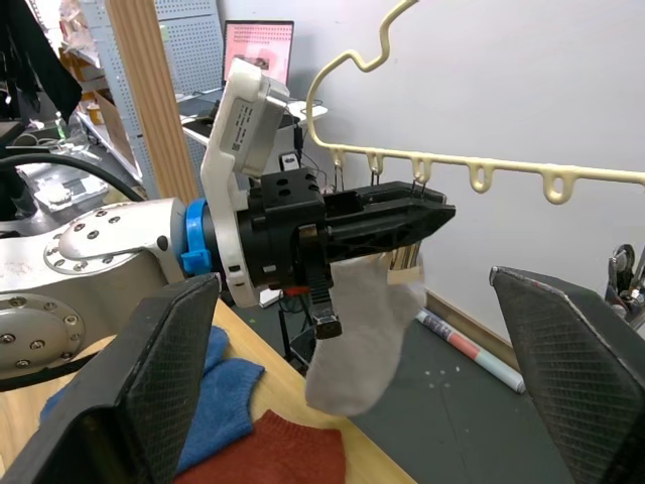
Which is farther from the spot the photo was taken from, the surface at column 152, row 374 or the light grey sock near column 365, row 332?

the light grey sock near column 365, row 332

